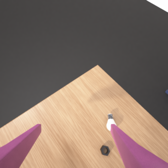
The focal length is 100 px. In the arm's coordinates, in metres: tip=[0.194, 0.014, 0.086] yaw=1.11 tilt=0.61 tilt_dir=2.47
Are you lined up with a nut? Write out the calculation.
Nut: at (107, 150)
Where the gripper would land if lowered vertically: (73, 130)
Offset right in the picture ≈ 0.071 m
Offset up in the picture ≈ -0.037 m
Picture right, in the arm's axes = (cos(yaw), sin(yaw)) = (cos(1.11), sin(1.11)) = (0.445, 0.896)
Picture up, in the arm's axes = (-sin(yaw), cos(yaw)) = (-0.896, 0.445)
Move = offset right × picture right + offset up × picture up = 0.071 × (0.445, 0.896) + (-0.037) × (-0.896, 0.445) = (0.065, 0.047) m
Target = tip + move = (0.194, 0.014) + (0.065, 0.047) = (0.259, 0.061) m
Length of the move = √(0.065² + 0.047²) = 0.080 m
Lined up (within 0.02 m)? 0.080 ≥ 0.02, so no
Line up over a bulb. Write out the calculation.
Bulb: at (110, 121)
Where the gripper would land if lowered vertically: (73, 130)
Offset right in the picture ≈ 0.079 m
Offset up in the picture ≈ 0.017 m
Picture right, in the arm's axes = (cos(yaw), sin(yaw)) = (cos(1.11), sin(1.11)) = (0.445, 0.896)
Picture up, in the arm's axes = (-sin(yaw), cos(yaw)) = (-0.896, 0.445)
Move = offset right × picture right + offset up × picture up = 0.079 × (0.445, 0.896) + 0.017 × (-0.896, 0.445) = (0.020, 0.078) m
Target = tip + move = (0.194, 0.014) + (0.020, 0.078) = (0.214, 0.092) m
Length of the move = √(0.020² + 0.078²) = 0.081 m
Already lined up (within 0.02 m)? 0.081 ≥ 0.02, so no
